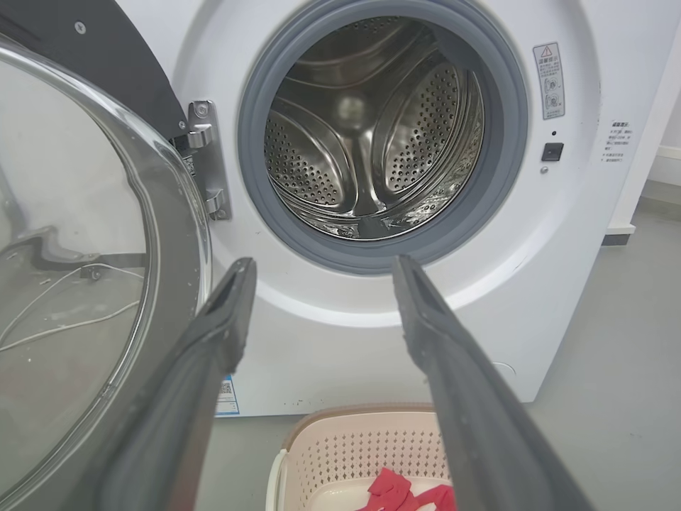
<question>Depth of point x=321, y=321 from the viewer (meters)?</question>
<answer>0.514 meters.</answer>
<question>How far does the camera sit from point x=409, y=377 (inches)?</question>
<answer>23.1 inches.</answer>
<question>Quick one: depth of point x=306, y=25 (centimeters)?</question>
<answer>34.8 centimeters.</answer>
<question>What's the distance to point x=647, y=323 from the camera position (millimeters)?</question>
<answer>869 millimeters.</answer>
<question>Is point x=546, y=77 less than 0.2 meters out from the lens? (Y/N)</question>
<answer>N.</answer>
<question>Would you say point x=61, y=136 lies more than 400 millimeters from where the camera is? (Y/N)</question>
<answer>N.</answer>
